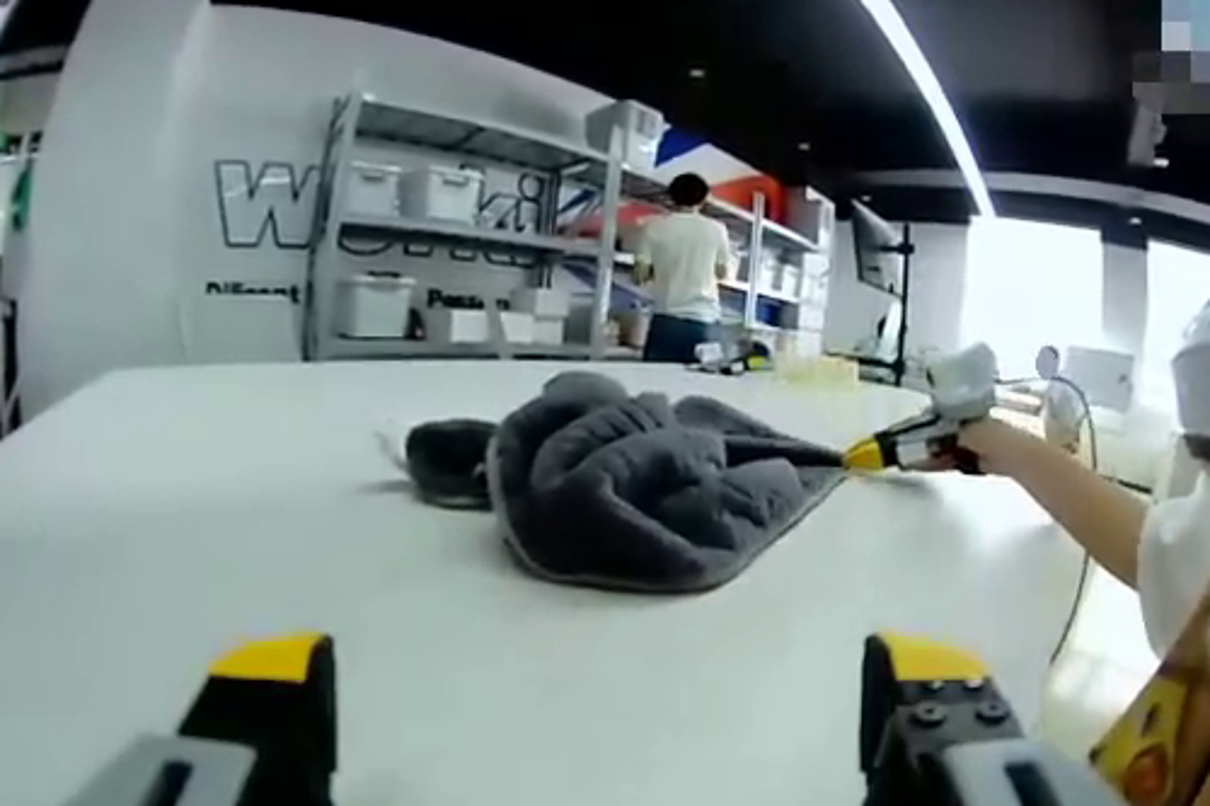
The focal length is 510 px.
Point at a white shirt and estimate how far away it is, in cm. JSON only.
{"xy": [686, 245], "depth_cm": 252.0}
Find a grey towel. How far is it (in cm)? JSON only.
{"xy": [620, 492], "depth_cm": 26.2}
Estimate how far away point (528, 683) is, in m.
0.18
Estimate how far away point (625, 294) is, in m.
3.86
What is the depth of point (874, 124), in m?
3.69
